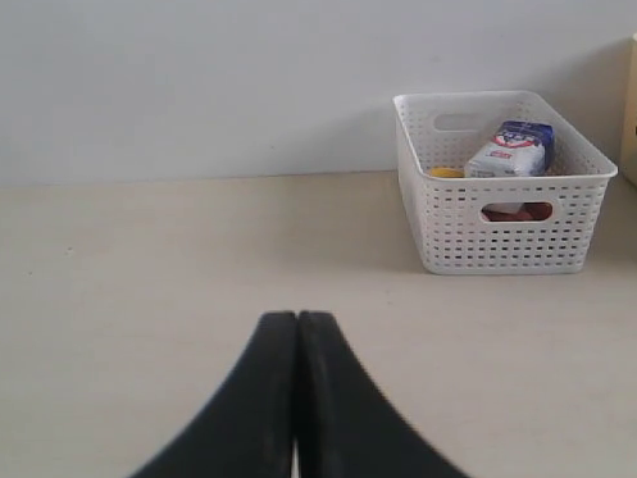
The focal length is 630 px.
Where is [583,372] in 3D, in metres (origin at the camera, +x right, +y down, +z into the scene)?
(0.167, 0.083, 0.415)

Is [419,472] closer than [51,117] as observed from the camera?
Yes

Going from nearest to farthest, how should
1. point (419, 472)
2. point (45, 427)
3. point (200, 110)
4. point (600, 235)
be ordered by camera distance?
point (419, 472)
point (45, 427)
point (600, 235)
point (200, 110)

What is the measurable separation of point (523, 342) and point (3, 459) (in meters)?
0.330

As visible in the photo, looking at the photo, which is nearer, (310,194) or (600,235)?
(600,235)

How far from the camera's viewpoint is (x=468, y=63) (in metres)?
0.640

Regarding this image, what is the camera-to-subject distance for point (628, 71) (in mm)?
656

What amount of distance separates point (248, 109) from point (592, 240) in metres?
0.351

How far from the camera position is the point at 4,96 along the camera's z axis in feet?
2.065

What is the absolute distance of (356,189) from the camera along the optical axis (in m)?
0.659

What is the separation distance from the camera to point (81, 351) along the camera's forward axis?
1.461 feet

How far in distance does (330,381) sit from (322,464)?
19mm

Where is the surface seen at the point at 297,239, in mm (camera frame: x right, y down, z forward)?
(-19, 0, 571)

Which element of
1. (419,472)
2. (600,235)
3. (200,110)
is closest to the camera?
(419,472)

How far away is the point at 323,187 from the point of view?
662mm

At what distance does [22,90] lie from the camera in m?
0.626

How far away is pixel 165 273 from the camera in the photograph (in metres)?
0.528

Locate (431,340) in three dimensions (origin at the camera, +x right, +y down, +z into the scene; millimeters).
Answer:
(77, 69, 445)

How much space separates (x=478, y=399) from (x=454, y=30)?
1.246 feet

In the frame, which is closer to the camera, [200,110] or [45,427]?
[45,427]

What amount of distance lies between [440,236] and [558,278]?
0.325 feet

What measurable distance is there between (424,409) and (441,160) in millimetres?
351

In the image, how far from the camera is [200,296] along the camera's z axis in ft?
1.631
